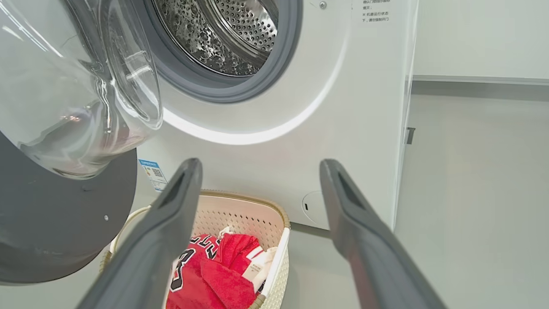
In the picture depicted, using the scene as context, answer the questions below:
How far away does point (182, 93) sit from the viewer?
58.1 cm

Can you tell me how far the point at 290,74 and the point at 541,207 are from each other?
1.992 feet

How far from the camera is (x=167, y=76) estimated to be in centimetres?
54.1

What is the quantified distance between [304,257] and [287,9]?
47.8cm

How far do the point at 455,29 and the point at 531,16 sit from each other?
0.179 meters

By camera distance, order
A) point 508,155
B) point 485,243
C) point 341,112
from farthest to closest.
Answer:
point 508,155 → point 485,243 → point 341,112

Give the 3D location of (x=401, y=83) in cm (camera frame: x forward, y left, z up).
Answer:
(41.1, -16.5, 9.2)

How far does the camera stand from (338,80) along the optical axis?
437mm

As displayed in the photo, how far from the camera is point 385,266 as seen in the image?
73 mm

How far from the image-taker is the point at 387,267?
72mm

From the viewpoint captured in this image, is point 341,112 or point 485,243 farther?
point 485,243

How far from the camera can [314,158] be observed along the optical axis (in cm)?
54.3

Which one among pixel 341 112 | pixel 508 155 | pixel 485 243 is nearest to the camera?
pixel 341 112

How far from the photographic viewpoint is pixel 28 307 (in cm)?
62.6

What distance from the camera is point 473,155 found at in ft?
2.682

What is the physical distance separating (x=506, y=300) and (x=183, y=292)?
0.546m

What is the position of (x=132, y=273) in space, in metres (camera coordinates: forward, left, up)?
(0.068, 0.034, -0.028)

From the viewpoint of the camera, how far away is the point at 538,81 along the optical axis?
937 mm

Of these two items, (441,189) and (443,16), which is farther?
(443,16)

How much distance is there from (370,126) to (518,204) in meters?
0.456

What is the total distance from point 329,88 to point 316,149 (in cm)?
11.7

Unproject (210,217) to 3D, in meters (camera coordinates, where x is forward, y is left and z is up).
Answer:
(0.646, 0.142, -0.137)

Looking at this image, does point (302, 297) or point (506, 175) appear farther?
point (506, 175)
